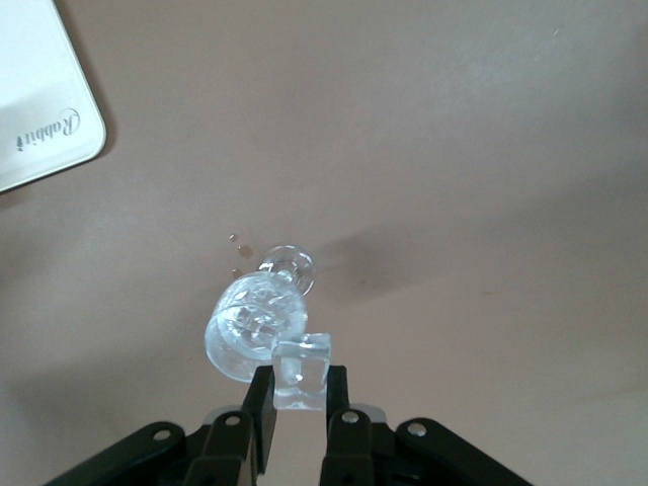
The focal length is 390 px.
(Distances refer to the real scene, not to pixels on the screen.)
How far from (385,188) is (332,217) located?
70mm

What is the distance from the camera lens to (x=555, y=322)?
0.478 m

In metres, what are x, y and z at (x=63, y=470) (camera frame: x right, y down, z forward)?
(-0.390, 0.335, 0.576)

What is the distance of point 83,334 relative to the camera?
1.725 feet

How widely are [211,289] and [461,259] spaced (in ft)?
1.025

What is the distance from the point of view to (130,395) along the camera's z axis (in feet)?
1.775

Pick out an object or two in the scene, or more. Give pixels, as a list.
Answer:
- glass [254, 325]

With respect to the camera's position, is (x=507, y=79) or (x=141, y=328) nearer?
(x=507, y=79)

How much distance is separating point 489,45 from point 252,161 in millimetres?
291

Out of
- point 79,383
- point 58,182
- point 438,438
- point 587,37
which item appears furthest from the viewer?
point 79,383

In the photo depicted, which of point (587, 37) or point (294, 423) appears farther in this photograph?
point (294, 423)

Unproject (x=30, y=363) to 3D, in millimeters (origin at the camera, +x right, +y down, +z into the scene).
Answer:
(-412, 166, 541)

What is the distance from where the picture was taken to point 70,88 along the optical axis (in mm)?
456

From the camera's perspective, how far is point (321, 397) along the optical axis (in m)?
0.151

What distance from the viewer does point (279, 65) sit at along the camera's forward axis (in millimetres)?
438

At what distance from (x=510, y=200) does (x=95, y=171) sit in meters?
0.499

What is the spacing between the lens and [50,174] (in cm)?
48.2

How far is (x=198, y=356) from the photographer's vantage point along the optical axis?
1.709 ft
